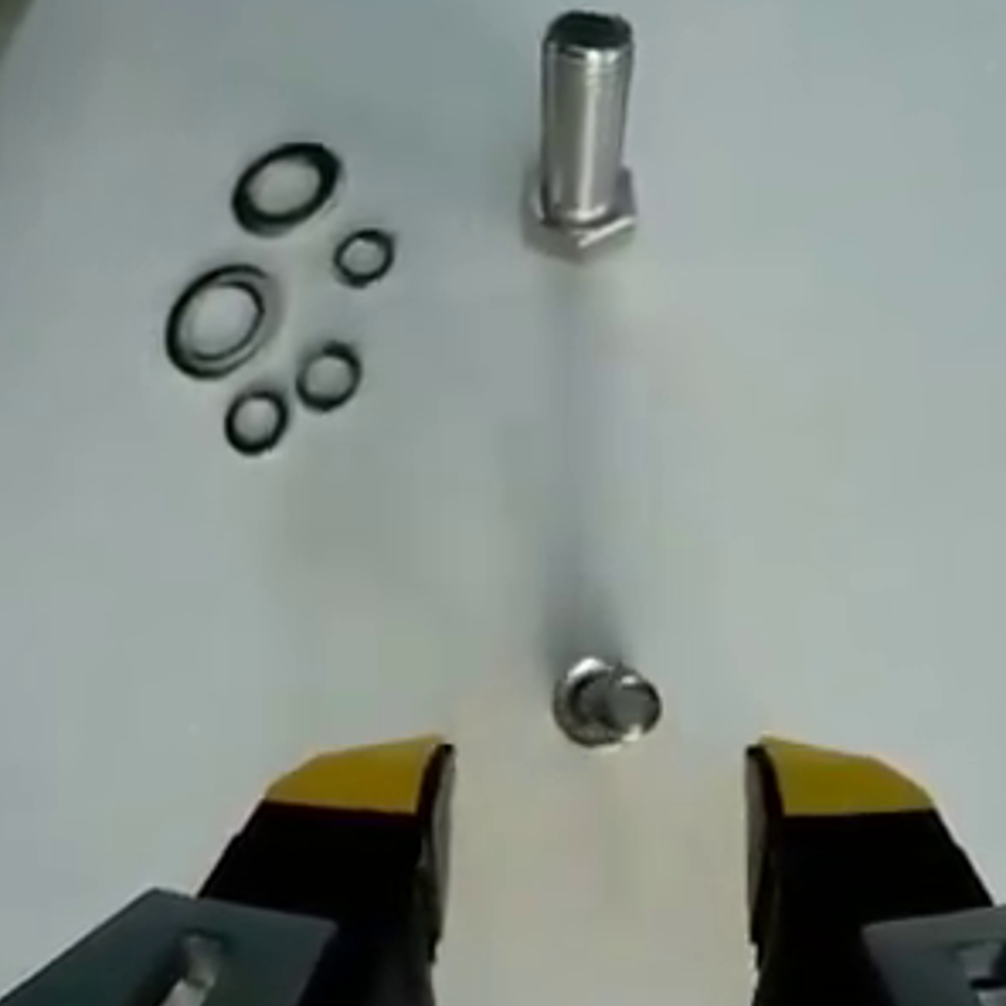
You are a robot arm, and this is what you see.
> Give me the depth of the small upright bolt.
A: 0.148 metres
B: 0.254 metres
A
> Give me the width of the small upright bolt, please.
0.023 metres
